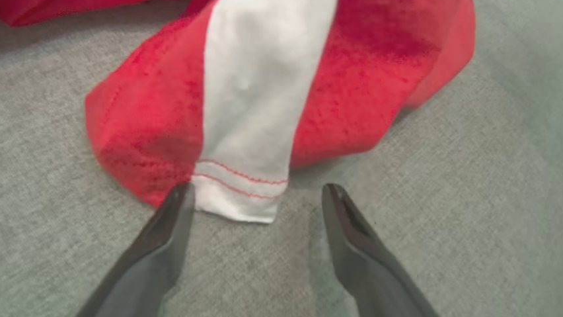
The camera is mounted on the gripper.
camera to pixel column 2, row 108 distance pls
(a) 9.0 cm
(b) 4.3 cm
a
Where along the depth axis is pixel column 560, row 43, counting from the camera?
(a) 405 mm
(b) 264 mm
b
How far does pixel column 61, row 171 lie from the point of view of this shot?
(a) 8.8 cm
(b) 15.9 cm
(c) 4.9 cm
a
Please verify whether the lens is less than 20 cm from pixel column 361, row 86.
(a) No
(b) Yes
b
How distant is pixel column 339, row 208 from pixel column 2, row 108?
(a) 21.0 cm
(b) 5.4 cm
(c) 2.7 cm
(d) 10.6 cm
d
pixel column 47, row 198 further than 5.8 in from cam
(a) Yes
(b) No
b
